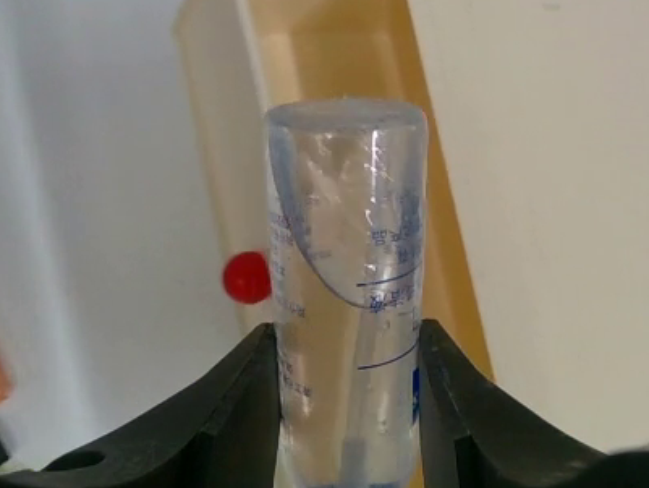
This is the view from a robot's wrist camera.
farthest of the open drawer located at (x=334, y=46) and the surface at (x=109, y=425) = surface at (x=109, y=425)
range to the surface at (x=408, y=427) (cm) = 13.6
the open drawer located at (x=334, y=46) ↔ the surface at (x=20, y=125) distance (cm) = 21.4
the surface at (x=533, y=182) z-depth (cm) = 24.6
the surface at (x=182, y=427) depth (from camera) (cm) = 8.8
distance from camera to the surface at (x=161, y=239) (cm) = 42.2
